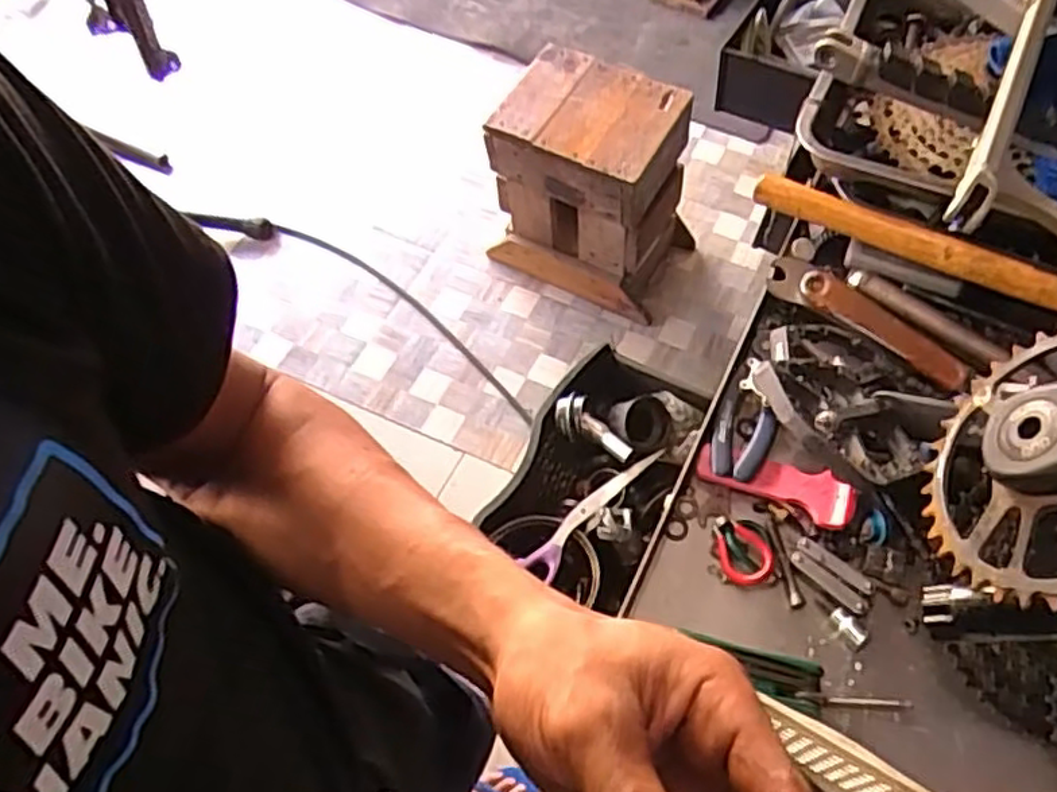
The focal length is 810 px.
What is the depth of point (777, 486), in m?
0.60
